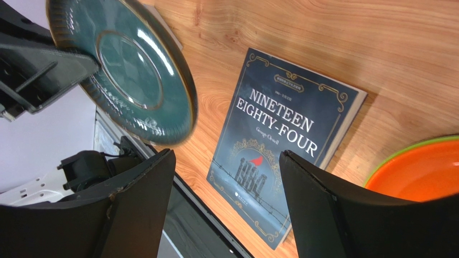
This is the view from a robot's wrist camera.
Relative to my fingers, the orange plate located at 416,176 is on my right.
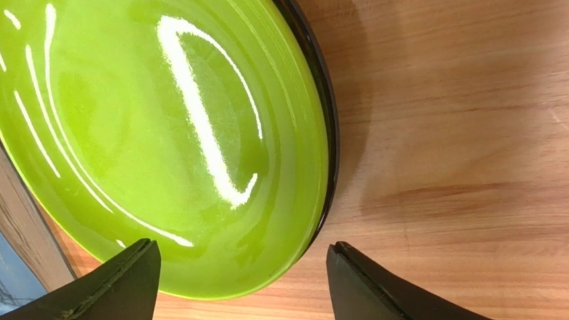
Relative to my fingers, the green plate located at 154,100 is on my left.
